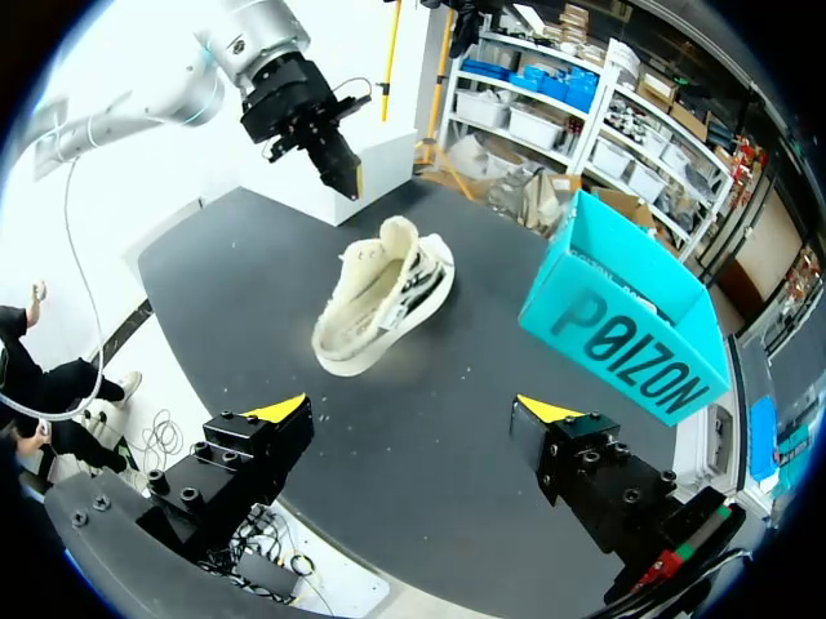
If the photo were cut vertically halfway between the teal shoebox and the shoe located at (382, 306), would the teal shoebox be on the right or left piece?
right
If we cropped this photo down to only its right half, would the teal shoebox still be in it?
yes
